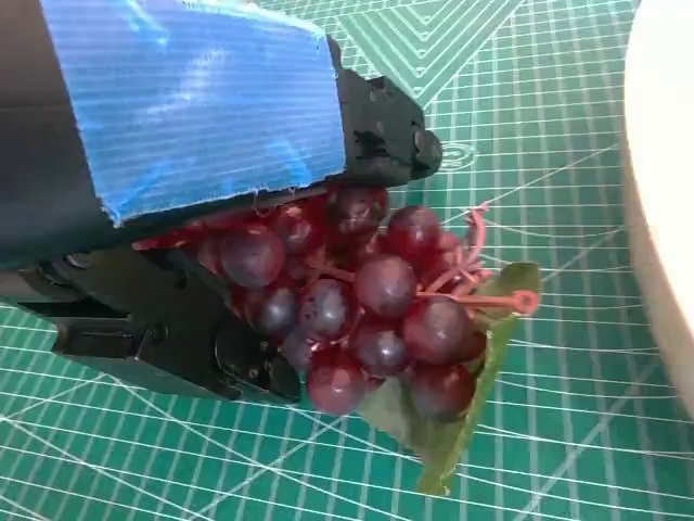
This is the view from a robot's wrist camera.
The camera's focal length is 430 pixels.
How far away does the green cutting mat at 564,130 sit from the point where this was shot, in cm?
about 18 cm

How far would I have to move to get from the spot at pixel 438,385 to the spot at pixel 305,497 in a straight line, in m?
about 0.06 m

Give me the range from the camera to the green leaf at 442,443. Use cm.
about 11 cm

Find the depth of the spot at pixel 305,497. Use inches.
about 5 in

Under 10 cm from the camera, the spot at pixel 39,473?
no

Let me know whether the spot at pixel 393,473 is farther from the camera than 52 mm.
yes

